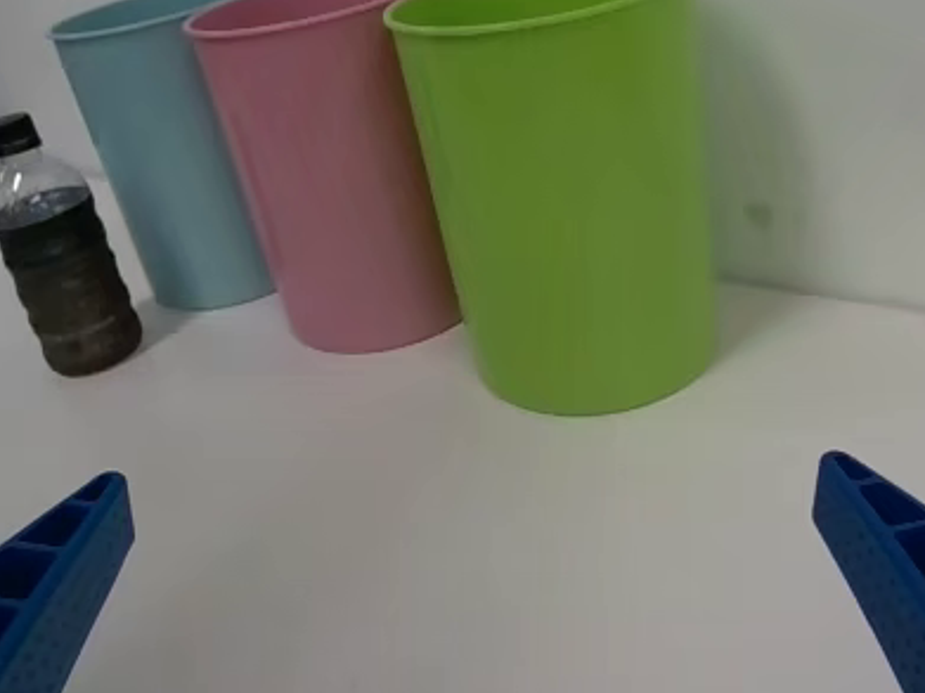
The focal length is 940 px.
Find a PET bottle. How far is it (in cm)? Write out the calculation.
Location: (57, 261)
Endpoints: (4, 116), (101, 373)
Apparent size = √((101 - 4)² + (373 - 116)²) = 275 px
Real size ≈ 18.9 cm
Depth = focal length · real size / apparent size = 940 · 18.9 / 275 = 64.6 cm
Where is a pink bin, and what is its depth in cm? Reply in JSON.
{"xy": [337, 159], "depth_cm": 54.6}
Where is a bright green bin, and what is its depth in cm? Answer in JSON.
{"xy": [576, 173], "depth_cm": 44.7}
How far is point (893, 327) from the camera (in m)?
0.531
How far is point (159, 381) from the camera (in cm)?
63.4
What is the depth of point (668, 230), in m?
0.474
